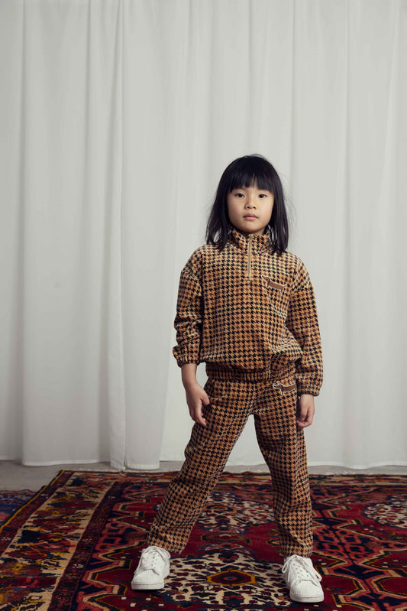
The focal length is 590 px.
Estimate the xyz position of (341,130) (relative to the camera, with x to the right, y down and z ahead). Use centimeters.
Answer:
(62, -78, 263)

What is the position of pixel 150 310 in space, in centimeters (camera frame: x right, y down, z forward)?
(-23, 2, 257)

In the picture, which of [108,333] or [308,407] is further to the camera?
[108,333]

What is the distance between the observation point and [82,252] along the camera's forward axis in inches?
104

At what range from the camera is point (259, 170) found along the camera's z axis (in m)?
1.42

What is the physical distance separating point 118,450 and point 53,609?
132 centimetres

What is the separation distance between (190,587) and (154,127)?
1.89 metres

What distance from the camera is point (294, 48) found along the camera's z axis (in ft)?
8.56

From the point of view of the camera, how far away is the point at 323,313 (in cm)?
263

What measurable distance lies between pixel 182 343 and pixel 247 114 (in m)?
1.54

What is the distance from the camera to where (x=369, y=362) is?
2.64 meters

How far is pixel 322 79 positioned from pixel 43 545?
7.13 ft

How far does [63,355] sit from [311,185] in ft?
4.38

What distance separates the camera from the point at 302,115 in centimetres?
261

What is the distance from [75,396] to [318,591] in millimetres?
1610

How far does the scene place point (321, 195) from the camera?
8.60 feet

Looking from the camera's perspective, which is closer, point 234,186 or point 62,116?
point 234,186

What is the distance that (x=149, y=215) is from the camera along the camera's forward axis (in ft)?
8.39

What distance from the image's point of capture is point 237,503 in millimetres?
1967

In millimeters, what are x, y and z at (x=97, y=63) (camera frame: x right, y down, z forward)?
(-460, -1049, 2553)
